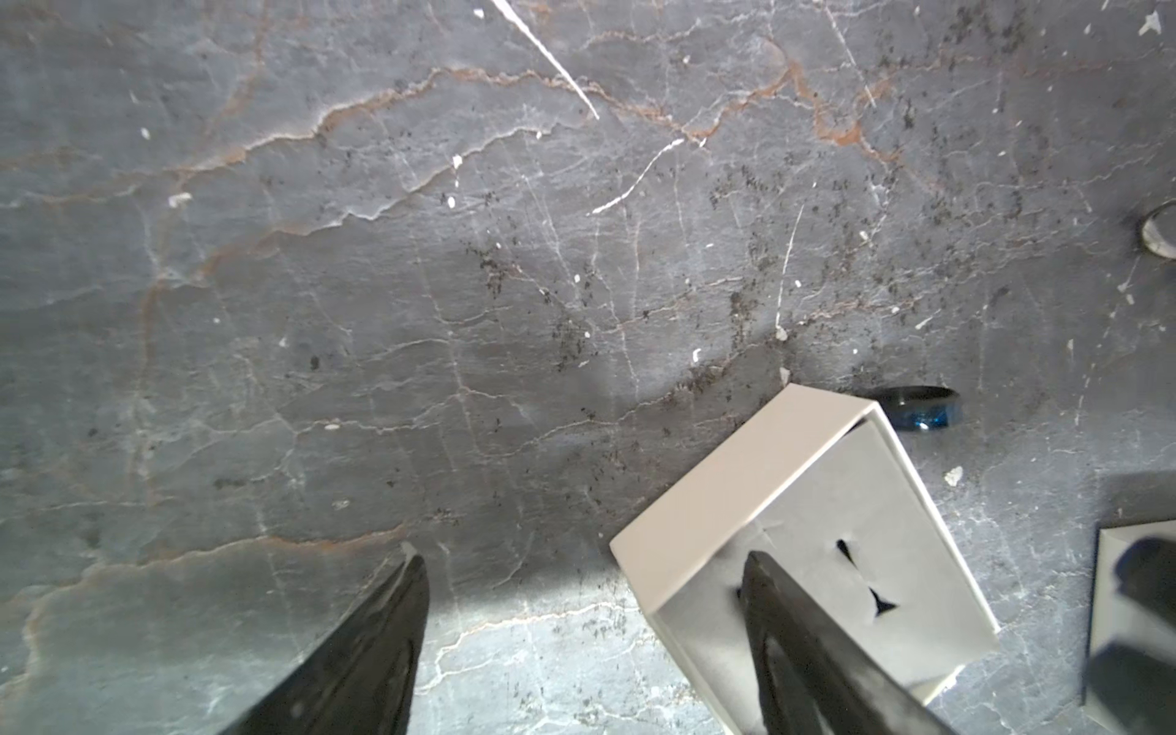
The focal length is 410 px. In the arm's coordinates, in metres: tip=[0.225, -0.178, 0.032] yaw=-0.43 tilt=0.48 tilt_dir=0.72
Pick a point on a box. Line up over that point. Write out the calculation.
Box: pixel (863, 514)
Going straight down, the gripper lands at: (570, 537)
Gap right in the picture ≈ 0.064 m
Gap up in the picture ≈ 0.015 m
Picture right, in the arm's axes = (cos(yaw), sin(yaw)) = (cos(-0.43), sin(-0.43)) = (0.909, -0.417)
Picture up, in the arm's axes = (-sin(yaw), cos(yaw)) = (0.417, 0.909)
Move = gap right × picture right + gap up × picture up = 0.064 × (0.909, -0.417) + 0.015 × (0.417, 0.909) = (0.064, -0.013) m
New position = tip + move = (0.225, -0.178) + (0.064, -0.013) = (0.289, -0.191) m
Length of the move = √(0.064² + (-0.013)²) = 0.065 m
Lined up before the move (within 0.02 m)? 0.065 ≥ 0.02, so no
